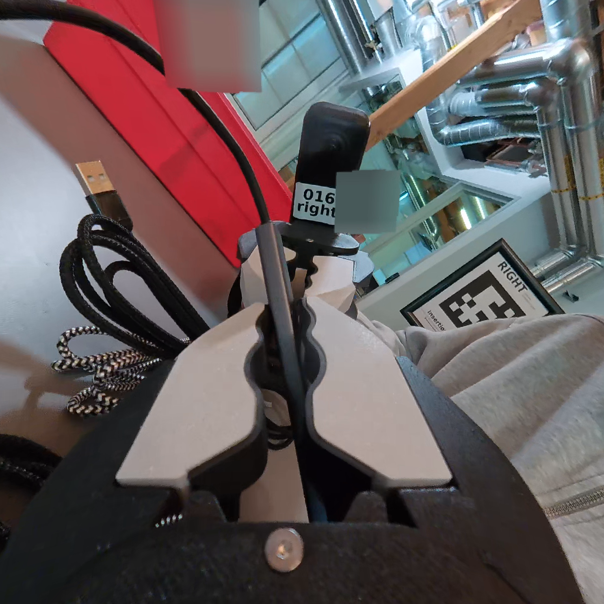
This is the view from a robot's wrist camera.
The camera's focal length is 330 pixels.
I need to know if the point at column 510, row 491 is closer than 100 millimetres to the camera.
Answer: yes
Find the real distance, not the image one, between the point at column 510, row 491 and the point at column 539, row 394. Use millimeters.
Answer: 346 millimetres
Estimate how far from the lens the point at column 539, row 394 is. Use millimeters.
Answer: 336 millimetres
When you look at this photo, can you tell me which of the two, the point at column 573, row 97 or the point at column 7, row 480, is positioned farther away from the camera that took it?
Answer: the point at column 573, row 97
